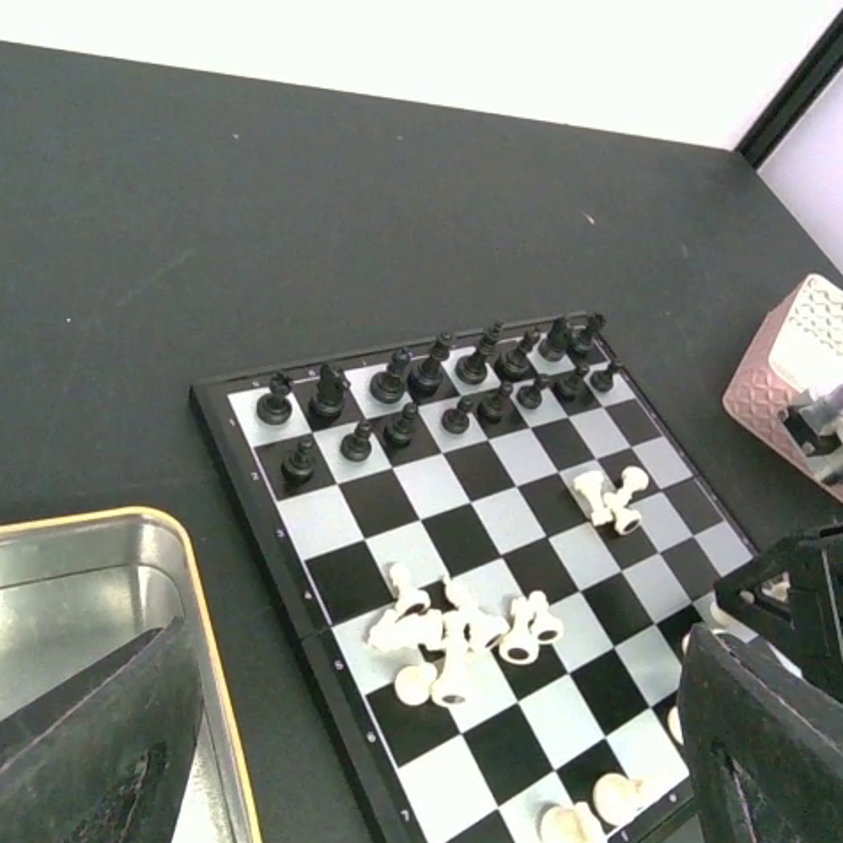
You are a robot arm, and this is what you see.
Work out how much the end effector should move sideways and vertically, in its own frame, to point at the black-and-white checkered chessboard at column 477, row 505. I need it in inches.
right: 0.6 and down: 4.8
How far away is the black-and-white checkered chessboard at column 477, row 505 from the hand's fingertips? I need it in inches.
10.5
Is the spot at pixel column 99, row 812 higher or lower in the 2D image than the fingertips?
lower
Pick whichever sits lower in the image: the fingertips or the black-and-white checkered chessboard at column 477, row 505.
the fingertips
